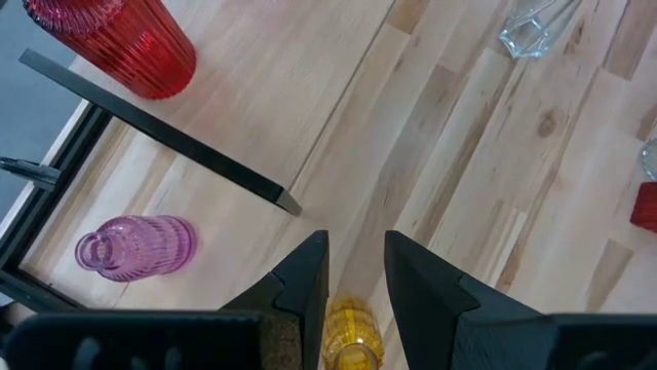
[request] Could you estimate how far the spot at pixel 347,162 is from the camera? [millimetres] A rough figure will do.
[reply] 395 mm.
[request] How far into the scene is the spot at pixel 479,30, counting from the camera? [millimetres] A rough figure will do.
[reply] 416 mm.
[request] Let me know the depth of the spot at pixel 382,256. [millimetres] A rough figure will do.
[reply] 382 mm.
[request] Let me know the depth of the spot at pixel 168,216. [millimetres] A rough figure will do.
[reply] 375 mm.
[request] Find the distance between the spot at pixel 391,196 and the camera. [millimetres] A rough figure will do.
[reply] 390 mm.
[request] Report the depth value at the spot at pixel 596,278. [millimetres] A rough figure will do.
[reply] 376 mm.
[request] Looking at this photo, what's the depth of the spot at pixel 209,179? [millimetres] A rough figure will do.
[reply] 394 mm.
